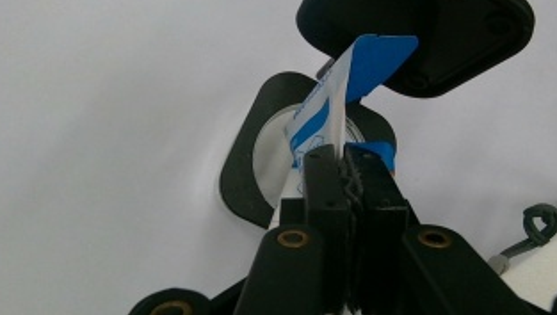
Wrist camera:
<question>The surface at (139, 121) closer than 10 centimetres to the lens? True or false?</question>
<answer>False.</answer>
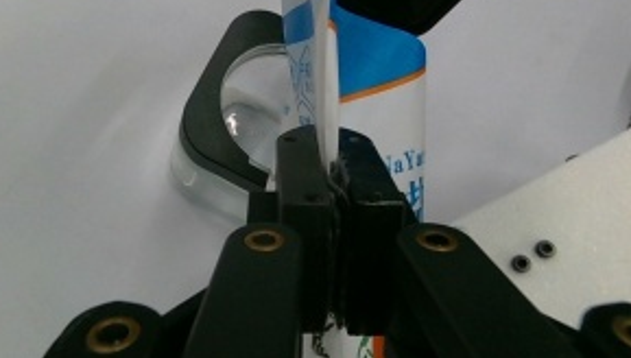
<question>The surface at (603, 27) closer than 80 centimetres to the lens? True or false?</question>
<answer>True.</answer>
